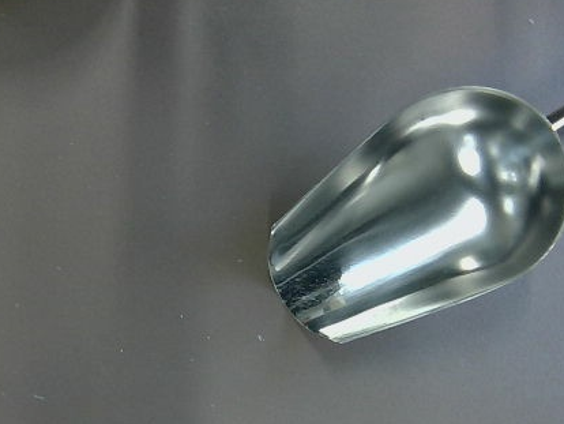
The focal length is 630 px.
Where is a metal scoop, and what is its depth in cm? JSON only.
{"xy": [420, 214], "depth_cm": 31.6}
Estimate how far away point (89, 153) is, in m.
0.347
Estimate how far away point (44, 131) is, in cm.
34.9
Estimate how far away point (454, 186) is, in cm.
31.4
